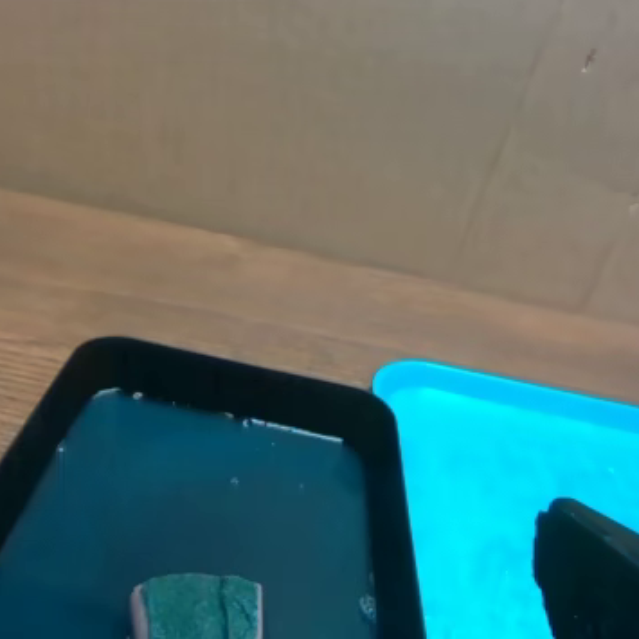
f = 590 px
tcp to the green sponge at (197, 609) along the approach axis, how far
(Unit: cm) 8.0 cm from the fingertips.
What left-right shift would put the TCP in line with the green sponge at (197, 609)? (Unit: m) 0.023 m left, approximately.
